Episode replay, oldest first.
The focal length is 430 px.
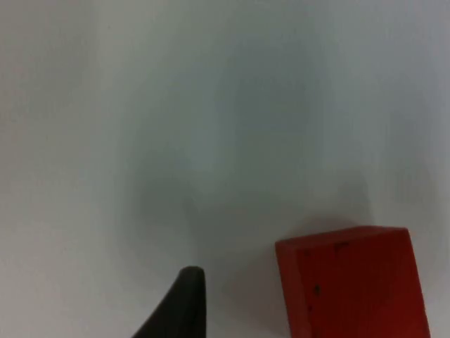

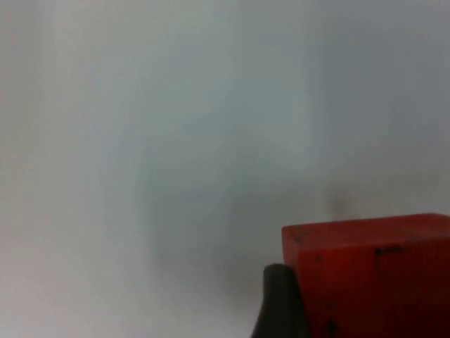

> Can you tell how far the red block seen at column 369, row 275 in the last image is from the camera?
around 0.099m
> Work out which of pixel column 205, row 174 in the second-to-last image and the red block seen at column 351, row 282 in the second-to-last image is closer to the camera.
the red block seen at column 351, row 282 in the second-to-last image
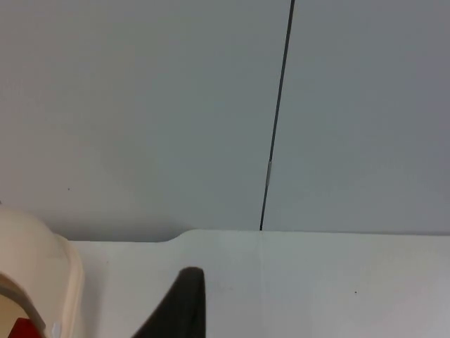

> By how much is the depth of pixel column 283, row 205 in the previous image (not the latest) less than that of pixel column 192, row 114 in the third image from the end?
0.060m
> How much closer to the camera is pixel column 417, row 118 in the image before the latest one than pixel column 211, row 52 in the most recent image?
0.326m
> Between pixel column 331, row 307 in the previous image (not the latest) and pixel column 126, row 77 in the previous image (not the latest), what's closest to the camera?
pixel column 331, row 307 in the previous image (not the latest)
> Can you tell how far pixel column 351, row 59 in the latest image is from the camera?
around 0.498m
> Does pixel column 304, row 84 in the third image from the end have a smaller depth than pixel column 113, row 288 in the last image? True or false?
true
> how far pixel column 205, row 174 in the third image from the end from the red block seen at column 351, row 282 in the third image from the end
around 0.092m
